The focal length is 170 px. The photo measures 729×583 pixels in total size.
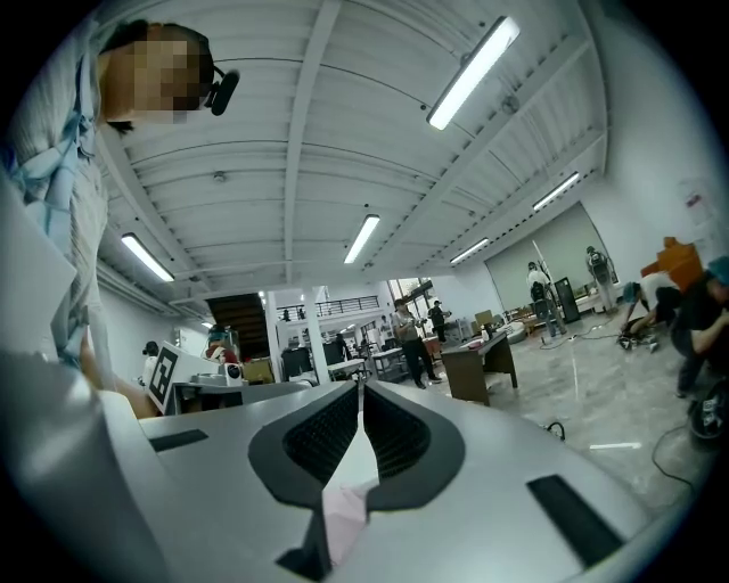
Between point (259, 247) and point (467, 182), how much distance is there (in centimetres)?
341.2

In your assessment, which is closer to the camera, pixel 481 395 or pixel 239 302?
pixel 481 395

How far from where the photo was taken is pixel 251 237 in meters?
2.191

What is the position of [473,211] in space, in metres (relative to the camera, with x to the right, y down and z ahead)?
(2.227, -1.673, 2.809)

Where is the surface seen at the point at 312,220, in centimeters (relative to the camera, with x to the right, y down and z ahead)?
(-67.5, -108.0, 227.5)

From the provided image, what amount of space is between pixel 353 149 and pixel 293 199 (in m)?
0.822

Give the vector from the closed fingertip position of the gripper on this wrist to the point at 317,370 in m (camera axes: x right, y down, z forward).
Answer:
(-0.823, 1.393, 3.009)

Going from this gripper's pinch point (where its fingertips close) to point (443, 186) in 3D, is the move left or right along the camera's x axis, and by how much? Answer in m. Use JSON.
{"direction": "right", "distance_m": 1.128}

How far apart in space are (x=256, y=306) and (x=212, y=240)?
219.1cm

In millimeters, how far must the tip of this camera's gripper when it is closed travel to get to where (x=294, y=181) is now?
1892

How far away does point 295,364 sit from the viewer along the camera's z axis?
3206mm

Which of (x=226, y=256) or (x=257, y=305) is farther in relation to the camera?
(x=257, y=305)

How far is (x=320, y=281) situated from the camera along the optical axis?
384.4 centimetres

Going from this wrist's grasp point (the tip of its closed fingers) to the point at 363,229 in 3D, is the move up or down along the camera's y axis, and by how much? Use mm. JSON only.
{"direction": "up", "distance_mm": 967}

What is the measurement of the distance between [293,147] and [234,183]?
806 millimetres

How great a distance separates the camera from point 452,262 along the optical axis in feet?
14.136

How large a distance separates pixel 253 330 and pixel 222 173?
3.572 meters

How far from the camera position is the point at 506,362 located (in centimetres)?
166.3

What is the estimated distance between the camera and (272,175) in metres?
1.462

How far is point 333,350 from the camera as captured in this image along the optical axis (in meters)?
3.620

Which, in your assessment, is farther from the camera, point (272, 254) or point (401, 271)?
point (401, 271)

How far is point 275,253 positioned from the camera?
271.5 cm

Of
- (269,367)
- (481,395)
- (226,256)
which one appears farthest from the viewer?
(269,367)

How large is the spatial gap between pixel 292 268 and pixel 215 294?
1.669m

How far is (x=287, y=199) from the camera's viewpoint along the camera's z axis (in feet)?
5.310

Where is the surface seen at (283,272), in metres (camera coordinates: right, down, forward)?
(-1.604, -0.488, 3.374)

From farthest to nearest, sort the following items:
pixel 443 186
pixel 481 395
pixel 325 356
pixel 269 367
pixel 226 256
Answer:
pixel 325 356, pixel 269 367, pixel 226 256, pixel 443 186, pixel 481 395
